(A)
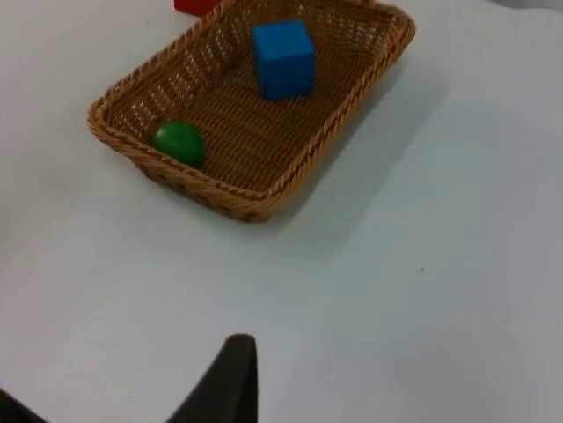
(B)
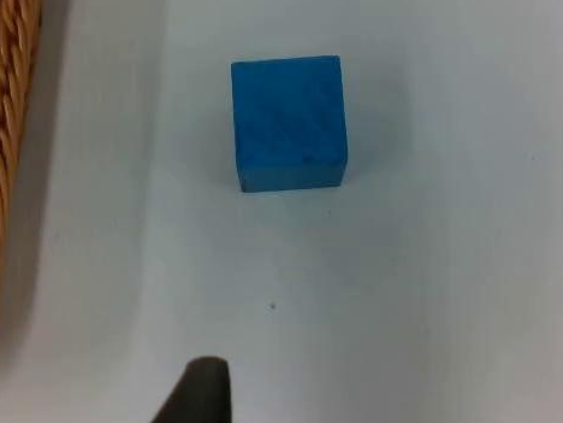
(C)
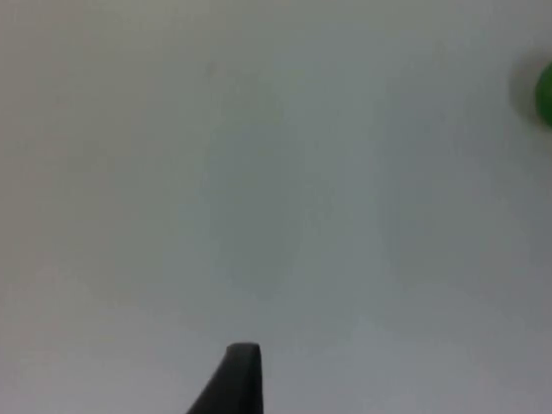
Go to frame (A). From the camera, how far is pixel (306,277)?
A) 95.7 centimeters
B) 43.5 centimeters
B
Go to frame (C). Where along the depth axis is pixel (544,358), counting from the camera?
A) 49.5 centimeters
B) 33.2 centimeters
B
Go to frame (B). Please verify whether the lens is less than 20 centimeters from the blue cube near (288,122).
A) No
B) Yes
A
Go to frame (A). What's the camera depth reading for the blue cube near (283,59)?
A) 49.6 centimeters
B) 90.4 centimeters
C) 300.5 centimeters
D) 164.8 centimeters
A
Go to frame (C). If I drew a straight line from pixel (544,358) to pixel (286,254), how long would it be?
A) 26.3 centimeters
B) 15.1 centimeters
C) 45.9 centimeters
B
